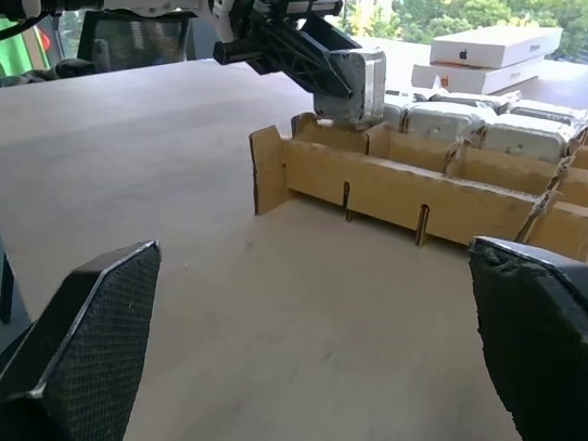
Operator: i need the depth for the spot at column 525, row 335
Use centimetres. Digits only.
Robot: 7.6
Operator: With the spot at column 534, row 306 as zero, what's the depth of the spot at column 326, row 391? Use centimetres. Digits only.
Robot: 7.5
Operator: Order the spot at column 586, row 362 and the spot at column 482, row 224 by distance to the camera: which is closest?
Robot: spot at column 586, row 362
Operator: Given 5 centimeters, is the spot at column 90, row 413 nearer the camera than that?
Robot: no
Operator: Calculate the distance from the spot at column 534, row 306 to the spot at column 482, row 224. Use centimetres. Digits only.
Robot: 14.8
